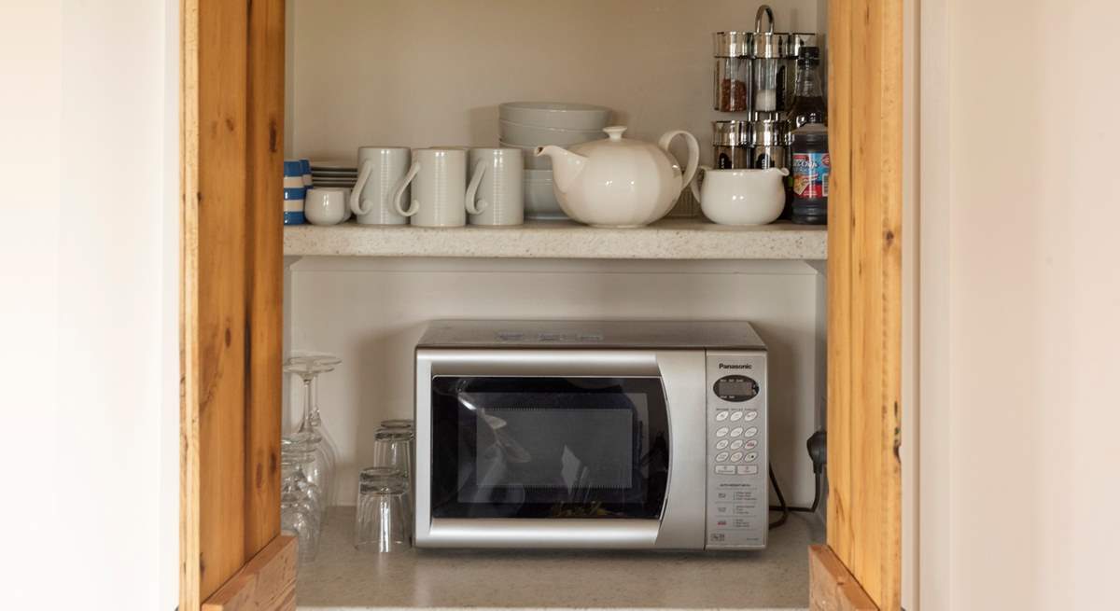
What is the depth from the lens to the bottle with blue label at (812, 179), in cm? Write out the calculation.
Opposite edges: (809, 121), (810, 224)
True span parallel to the image plane ~ 15.2 cm
Apparent span = sqrt((810 - 809)**2 + (224 - 121)**2) = 103 px
Focal length ~ 1180 px
Distance = focal length * true span / apparent span = 1180 * 15.2 / 103 = 174.1 cm
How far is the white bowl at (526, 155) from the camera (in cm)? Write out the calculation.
Opposite edges: (500, 140), (549, 144)
True span parallel to the image plane ~ 7.6 cm
Apparent span = sqrt((549 - 500)**2 + (144 - 140)**2) = 49 px
Distance = focal length * true span / apparent span = 1180 * 7.6 / 49 = 183.0 cm
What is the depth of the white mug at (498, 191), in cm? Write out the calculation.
Opposite edges: (494, 147), (494, 227)
True span parallel to the image plane ~ 11.7 cm
Apparent span = 227 - 147 = 80 px
Distance = focal length * true span / apparent span = 1180 * 11.7 / 80 = 172.6 cm
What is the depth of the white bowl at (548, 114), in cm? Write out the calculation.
Opposite edges: (498, 112), (611, 118)
True span parallel to the image plane ~ 17.6 cm
Apparent span = sqrt((611 - 498)**2 + (118 - 112)**2) = 113 px
Distance = focal length * true span / apparent span = 1180 * 17.6 / 113 = 183.8 cm
